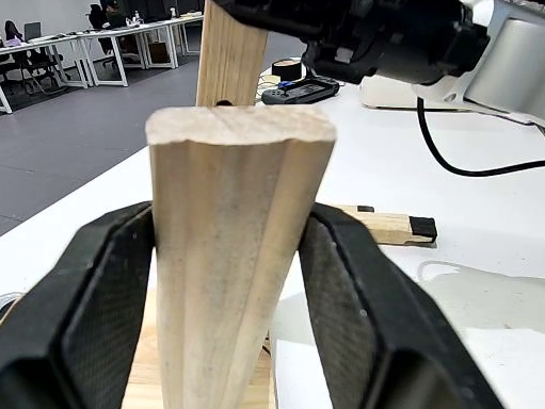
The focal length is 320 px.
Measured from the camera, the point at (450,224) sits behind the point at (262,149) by 29 cm.
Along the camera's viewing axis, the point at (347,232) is 8 cm out.
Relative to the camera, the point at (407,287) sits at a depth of 6 cm.
